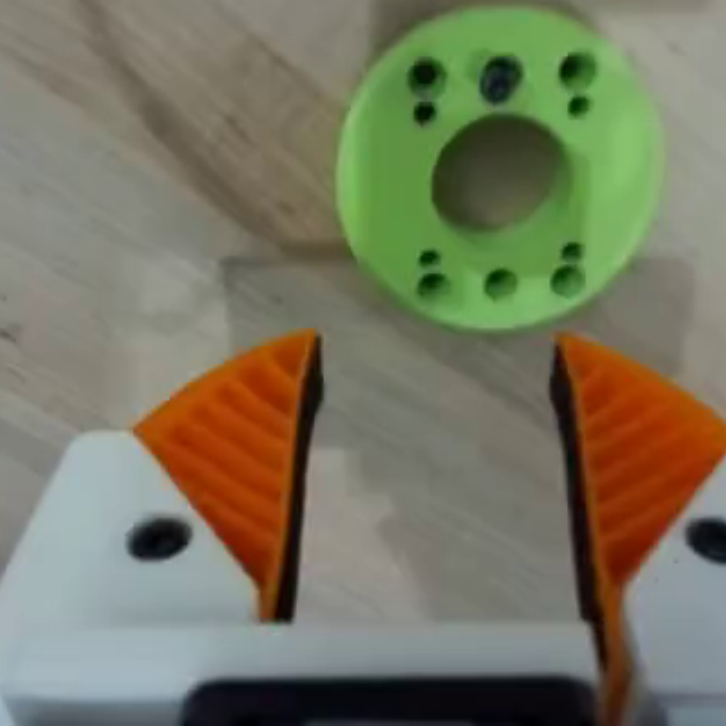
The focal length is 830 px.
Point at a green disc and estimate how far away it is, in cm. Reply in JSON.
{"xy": [491, 62], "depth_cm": 21.0}
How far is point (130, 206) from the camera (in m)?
0.241
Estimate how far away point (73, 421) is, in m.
0.272
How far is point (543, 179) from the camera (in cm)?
24.3
